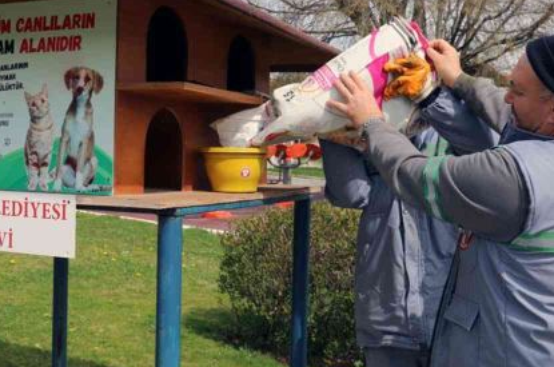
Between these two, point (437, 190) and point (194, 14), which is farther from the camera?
point (194, 14)

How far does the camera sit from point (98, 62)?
2.83m

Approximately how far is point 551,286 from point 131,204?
1.30 meters

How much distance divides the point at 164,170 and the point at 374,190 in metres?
0.99

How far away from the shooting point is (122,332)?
7564mm

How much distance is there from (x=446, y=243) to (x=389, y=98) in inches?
30.7

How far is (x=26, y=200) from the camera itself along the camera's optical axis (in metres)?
2.86

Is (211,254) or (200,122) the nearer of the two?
(200,122)

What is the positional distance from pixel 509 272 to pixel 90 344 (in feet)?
18.4

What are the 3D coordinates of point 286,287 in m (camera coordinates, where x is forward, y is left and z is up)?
(6.95, -0.08, -0.91)

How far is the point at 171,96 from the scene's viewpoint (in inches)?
120

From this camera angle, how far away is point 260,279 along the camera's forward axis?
23.0 feet

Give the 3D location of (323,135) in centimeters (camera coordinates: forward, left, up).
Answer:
(272, -16, 16)

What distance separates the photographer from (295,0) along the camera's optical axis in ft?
61.7

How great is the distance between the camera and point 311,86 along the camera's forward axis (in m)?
2.58

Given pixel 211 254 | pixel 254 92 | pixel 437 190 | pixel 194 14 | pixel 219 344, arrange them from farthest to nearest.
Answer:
pixel 211 254 > pixel 219 344 > pixel 254 92 > pixel 194 14 > pixel 437 190

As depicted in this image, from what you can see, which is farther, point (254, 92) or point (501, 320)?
point (254, 92)

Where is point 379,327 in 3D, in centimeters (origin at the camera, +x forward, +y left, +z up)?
(304, -39, -55)

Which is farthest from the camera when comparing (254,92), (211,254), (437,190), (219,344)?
(211,254)

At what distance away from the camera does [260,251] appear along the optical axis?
7114 millimetres

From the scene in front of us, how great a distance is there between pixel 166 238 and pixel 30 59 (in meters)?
0.96

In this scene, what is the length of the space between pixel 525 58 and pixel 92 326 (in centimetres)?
632

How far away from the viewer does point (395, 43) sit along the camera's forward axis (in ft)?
8.57
